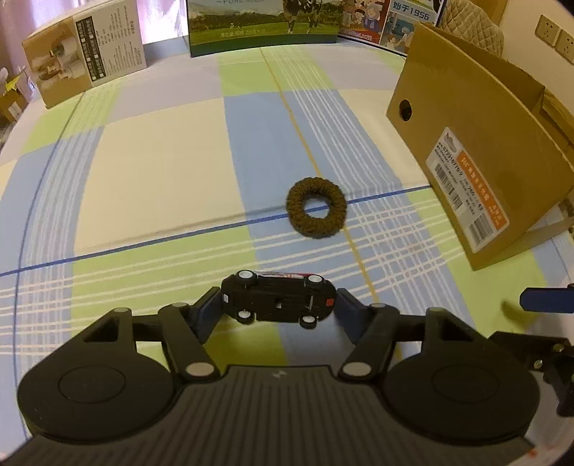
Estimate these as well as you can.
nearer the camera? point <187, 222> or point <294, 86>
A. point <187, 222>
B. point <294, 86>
A. point <187, 222>
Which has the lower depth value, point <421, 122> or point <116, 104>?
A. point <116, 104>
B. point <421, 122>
B. point <421, 122>
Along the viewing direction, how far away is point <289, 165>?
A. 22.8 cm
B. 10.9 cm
A. 22.8 cm
